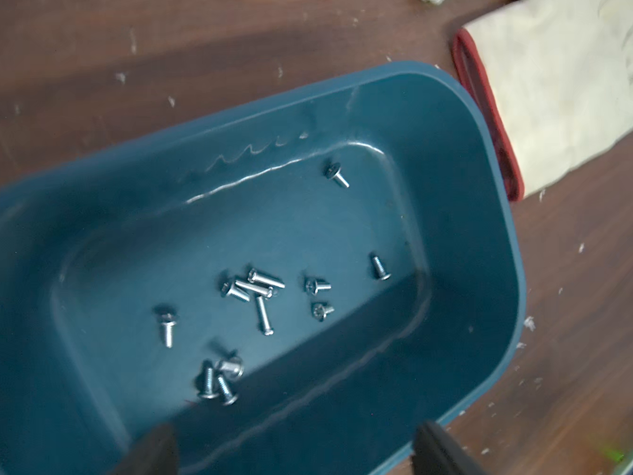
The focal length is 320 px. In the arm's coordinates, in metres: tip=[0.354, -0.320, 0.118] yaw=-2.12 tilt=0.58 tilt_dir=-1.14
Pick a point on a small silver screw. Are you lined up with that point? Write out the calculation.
Small silver screw: at (260, 299)
Where the gripper would land: (233, 351)
Error right in the picture ≈ 0.016 m
Error up in the picture ≈ 0.027 m
Picture right, in the arm's axes = (cos(yaw), sin(yaw)) = (cos(-2.12), sin(-2.12)) = (-0.522, -0.853)
Picture up, in the arm's axes = (-sin(yaw), cos(yaw)) = (0.853, -0.522)
Move = error right * picture right + error up * picture up = 0.016 * (-0.522, -0.853) + 0.027 * (0.853, -0.522) = (0.015, -0.028) m
Target = tip + move = (0.354, -0.320) + (0.015, -0.028) = (0.369, -0.348) m
Distance to move = sqrt(0.015^2 + (-0.028)^2) = 0.032 m
Lined up (within 0.02 m)? 0.032 >= 0.02, so no
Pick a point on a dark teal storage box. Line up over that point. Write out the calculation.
Dark teal storage box: at (122, 234)
Where the gripper would land: (233, 351)
Error right in the picture ≈ -0.058 m
Error up in the picture ≈ 0.063 m
Picture right, in the arm's axes = (cos(yaw), sin(yaw)) = (cos(-2.12), sin(-2.12)) = (-0.522, -0.853)
Picture up, in the arm's axes = (-sin(yaw), cos(yaw)) = (0.853, -0.522)
Move = error right * picture right + error up * picture up = -0.058 * (-0.522, -0.853) + 0.063 * (0.853, -0.522) = (0.084, 0.017) m
Target = tip + move = (0.354, -0.320) + (0.084, 0.017) = (0.438, -0.303) m
Distance to move = sqrt(0.084^2 + 0.017^2) = 0.086 m
Lined up to begin with (within 0.02 m)? 0.086 >= 0.02, so no
